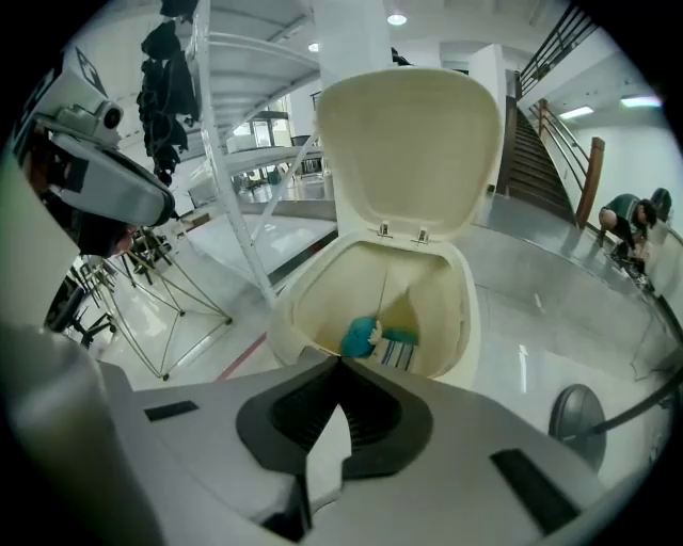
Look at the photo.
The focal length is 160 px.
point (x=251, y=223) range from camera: 128.0cm
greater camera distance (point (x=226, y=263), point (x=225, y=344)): Point (x=226, y=263)
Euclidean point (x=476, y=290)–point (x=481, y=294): 3.5cm
